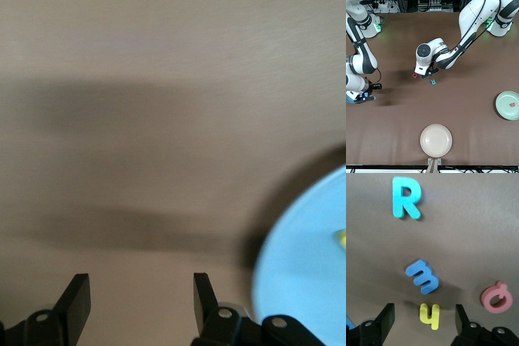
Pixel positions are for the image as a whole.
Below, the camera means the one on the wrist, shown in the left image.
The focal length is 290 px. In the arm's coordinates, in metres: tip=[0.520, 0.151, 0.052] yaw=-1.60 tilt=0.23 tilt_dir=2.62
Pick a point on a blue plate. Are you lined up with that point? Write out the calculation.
Blue plate: pixel (307, 298)
Going straight down, the gripper lands at: (152, 236)
Offset right in the image ≈ 0.118 m
Offset up in the image ≈ -0.047 m
Image right, in the arm's axes = (cos(yaw), sin(yaw)) = (cos(-1.60), sin(-1.60)) = (-0.029, -1.000)
Image up, in the arm's axes = (-sin(yaw), cos(yaw)) = (1.000, -0.029)
Move = offset right × image right + offset up × image up = 0.118 × (-0.029, -1.000) + (-0.047) × (1.000, -0.029) = (-0.050, -0.117) m
Target = tip + move = (0.520, 0.151) + (-0.050, -0.117) = (0.470, 0.034) m
Length of the move = √((-0.050)² + (-0.117)²) = 0.127 m
Lined up (within 0.02 m)? 0.127 ≥ 0.02, so no
